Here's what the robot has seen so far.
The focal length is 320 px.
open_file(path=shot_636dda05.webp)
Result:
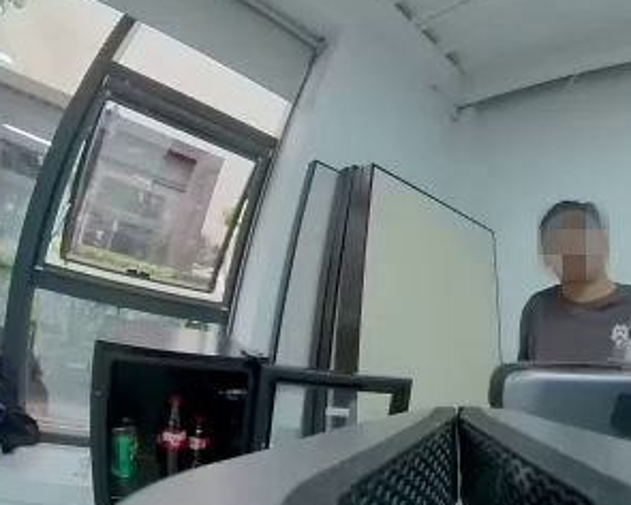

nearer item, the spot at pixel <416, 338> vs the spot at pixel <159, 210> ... spot at pixel <416, 338>
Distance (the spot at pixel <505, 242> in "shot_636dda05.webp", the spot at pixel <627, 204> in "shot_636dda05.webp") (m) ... 0.72
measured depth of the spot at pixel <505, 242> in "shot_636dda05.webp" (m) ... 1.61
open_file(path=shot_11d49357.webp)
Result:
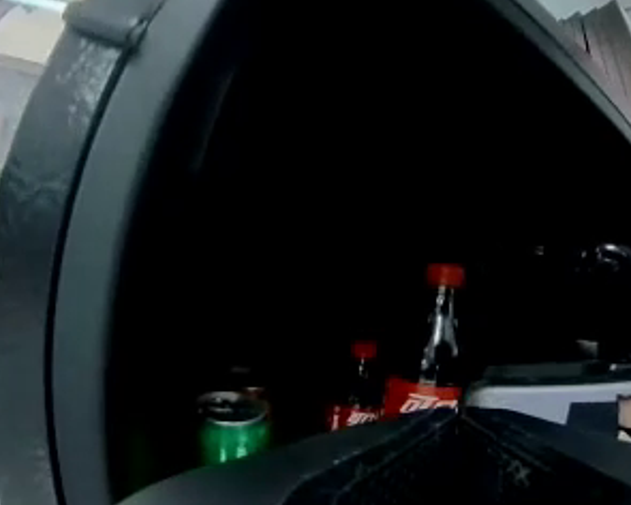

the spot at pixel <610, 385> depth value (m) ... 0.10
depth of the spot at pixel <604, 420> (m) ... 0.10
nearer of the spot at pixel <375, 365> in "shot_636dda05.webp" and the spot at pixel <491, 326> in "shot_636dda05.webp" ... spot at pixel <375, 365> in "shot_636dda05.webp"
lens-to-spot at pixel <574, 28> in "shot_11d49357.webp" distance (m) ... 0.65
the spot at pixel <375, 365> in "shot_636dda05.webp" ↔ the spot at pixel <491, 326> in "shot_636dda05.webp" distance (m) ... 0.78
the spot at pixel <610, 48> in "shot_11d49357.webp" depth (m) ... 0.52
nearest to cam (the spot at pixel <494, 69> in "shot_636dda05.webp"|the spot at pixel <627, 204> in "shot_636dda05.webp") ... spot at pixel <627, 204> in "shot_636dda05.webp"
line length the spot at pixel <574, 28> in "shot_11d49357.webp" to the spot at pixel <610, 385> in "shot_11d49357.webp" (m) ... 1.12
